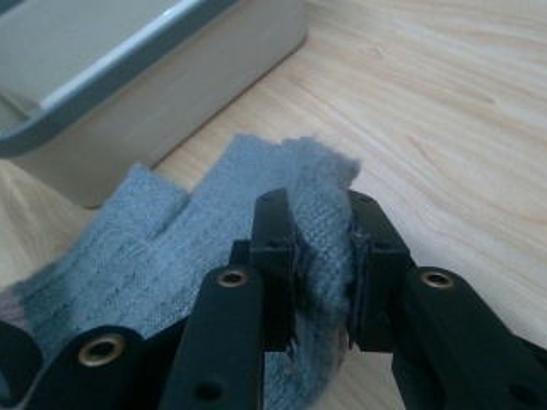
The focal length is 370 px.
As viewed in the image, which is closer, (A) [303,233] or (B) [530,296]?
(A) [303,233]

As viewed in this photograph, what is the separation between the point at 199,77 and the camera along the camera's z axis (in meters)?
0.265

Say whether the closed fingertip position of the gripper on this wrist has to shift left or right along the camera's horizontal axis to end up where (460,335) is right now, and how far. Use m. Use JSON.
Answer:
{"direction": "right", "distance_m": 0.019}

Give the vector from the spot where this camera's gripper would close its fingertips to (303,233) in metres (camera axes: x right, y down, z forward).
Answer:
(-0.002, -0.002, -0.021)

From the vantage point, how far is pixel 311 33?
329 millimetres

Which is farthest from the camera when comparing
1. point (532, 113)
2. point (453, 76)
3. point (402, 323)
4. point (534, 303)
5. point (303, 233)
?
point (453, 76)

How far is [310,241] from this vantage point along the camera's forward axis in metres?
0.089

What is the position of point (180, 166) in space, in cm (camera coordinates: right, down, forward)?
(-7.0, -2.9, 28.1)

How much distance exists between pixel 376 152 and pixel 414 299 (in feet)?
0.629

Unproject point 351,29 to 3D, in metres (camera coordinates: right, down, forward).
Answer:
(0.067, -0.152, 0.320)

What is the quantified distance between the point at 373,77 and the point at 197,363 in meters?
0.274

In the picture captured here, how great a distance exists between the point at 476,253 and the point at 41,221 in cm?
30.1

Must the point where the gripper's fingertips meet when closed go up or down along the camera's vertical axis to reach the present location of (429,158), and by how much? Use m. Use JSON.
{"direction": "up", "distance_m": 0.038}

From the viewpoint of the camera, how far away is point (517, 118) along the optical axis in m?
0.235

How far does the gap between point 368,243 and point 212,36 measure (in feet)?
0.721

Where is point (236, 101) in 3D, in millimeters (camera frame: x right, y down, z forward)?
(-30, -85, 305)

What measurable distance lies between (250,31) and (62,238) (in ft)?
0.674

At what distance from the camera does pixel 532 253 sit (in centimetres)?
19.1

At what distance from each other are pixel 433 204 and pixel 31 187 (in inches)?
12.20

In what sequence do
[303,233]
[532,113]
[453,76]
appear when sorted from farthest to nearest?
1. [453,76]
2. [532,113]
3. [303,233]

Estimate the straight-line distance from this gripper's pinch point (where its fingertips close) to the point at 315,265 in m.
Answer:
0.027

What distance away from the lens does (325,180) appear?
0.335ft

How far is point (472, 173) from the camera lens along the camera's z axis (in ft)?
0.732

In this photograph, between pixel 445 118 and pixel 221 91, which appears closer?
pixel 445 118

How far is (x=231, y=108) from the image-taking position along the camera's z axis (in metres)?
0.301

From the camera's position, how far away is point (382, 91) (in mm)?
274

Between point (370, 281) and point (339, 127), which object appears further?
point (339, 127)
